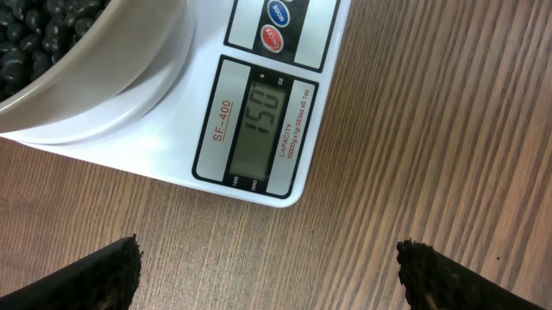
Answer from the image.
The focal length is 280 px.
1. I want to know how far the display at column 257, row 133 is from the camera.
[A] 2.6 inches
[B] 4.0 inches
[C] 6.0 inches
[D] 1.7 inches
[C] 6.0 inches
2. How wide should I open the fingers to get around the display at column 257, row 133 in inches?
0.8 inches
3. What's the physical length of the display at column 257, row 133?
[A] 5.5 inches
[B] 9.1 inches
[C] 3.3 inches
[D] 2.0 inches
[D] 2.0 inches
